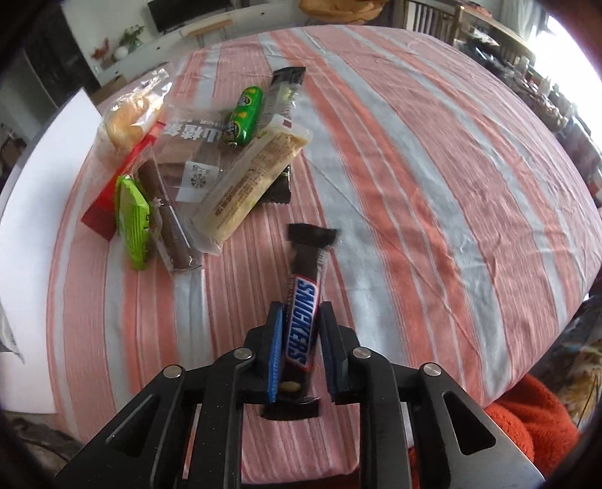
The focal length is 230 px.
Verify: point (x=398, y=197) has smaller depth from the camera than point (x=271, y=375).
no
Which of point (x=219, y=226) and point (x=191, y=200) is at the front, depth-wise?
point (x=219, y=226)
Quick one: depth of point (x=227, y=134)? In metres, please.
about 0.168 metres
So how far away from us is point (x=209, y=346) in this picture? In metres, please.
about 0.123 metres
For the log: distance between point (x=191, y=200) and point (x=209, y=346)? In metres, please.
about 0.103 metres
